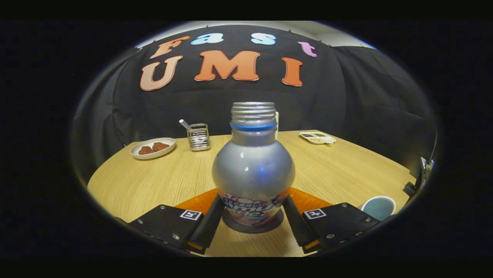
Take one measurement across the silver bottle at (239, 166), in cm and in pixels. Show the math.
Actual size ≈ 6.1 cm
Opposite edges: (212, 175), (287, 151)
Size in the image = √((287 − 212)² + (175 − 151)²) = 79 px
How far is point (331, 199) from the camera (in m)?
0.169
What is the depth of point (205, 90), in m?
0.511
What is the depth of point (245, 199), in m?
0.085
